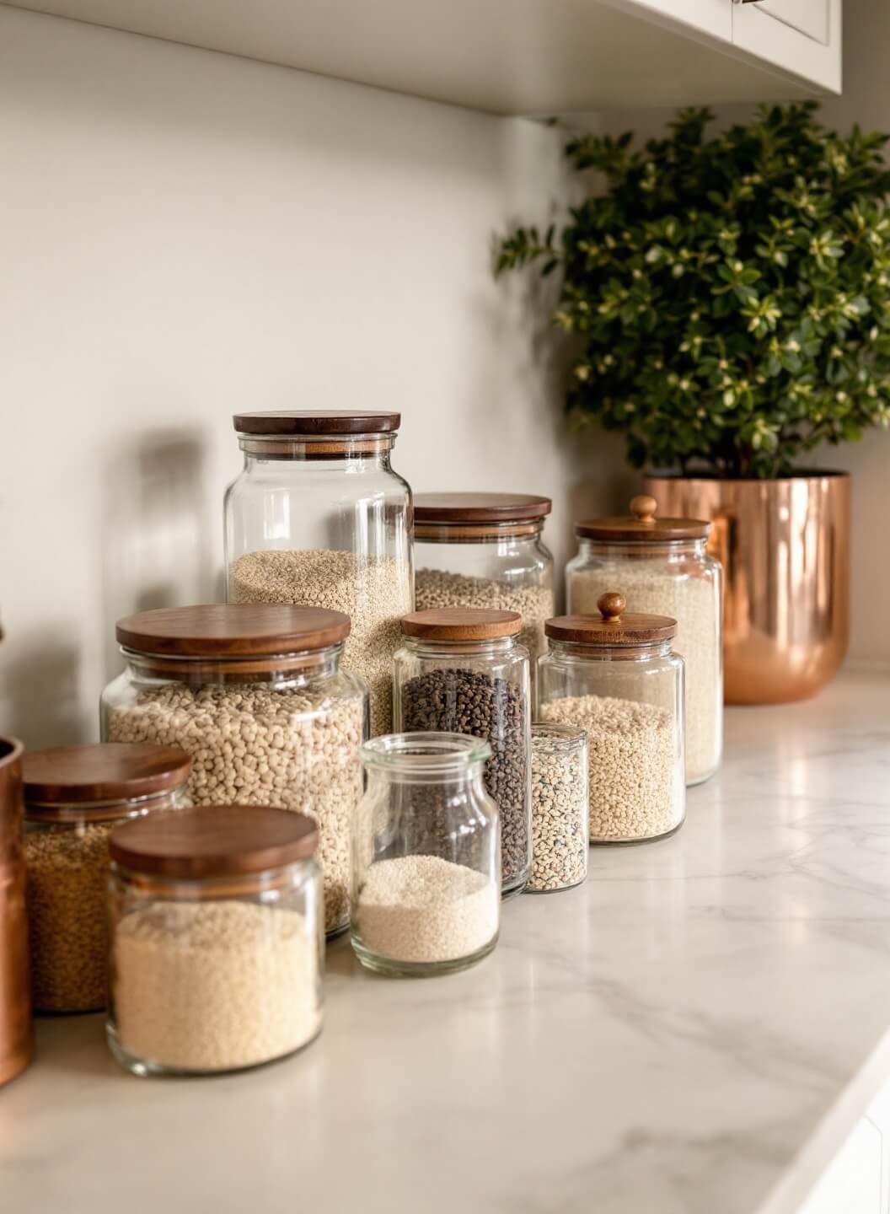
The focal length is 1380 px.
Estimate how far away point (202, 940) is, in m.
0.74
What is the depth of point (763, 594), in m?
1.61
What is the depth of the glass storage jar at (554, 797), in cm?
104.5
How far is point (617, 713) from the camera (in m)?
1.16
